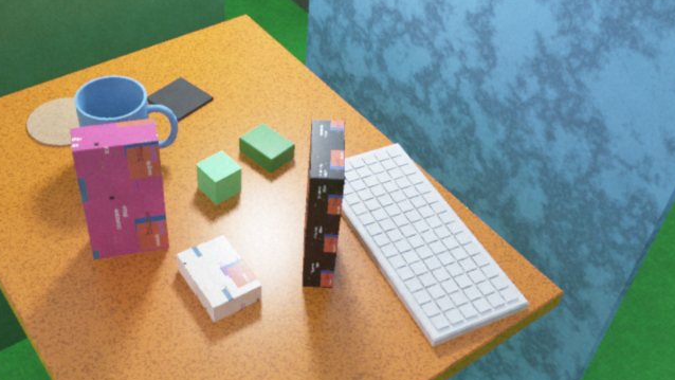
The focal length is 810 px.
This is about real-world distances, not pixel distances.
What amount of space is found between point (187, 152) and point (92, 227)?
0.716 ft

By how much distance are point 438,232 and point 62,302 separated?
45.3 cm

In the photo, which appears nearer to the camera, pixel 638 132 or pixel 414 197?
pixel 638 132

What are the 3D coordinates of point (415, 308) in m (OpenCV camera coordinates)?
(0.088, 0.135, 0.926)

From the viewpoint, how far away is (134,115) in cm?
99.3

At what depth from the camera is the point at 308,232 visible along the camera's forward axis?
2.904 feet

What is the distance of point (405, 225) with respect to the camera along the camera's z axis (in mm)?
1012

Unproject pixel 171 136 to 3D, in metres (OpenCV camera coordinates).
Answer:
(-0.217, -0.071, 1.055)

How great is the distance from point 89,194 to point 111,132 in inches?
2.99

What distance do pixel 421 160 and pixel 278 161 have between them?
0.352 metres

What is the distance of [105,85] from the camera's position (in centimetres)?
104.1

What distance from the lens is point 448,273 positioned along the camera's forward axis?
0.966 metres

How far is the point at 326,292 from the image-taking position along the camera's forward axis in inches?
37.38

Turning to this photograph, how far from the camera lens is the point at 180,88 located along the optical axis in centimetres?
118.8

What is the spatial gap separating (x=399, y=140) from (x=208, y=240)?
0.522m

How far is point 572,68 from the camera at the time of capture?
1017 mm

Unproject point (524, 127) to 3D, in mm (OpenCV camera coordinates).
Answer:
(258, -86, 1128)

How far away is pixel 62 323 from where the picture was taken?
2.919 ft

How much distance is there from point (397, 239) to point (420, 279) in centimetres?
6.6
